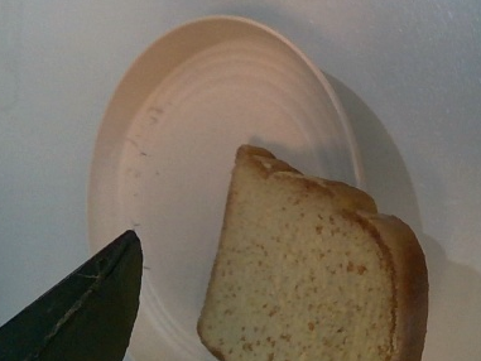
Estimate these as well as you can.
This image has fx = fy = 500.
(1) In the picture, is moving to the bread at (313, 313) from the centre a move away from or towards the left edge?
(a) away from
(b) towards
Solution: (a) away from
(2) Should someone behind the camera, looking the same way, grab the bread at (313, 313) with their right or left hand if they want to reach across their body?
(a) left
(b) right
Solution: (a) left
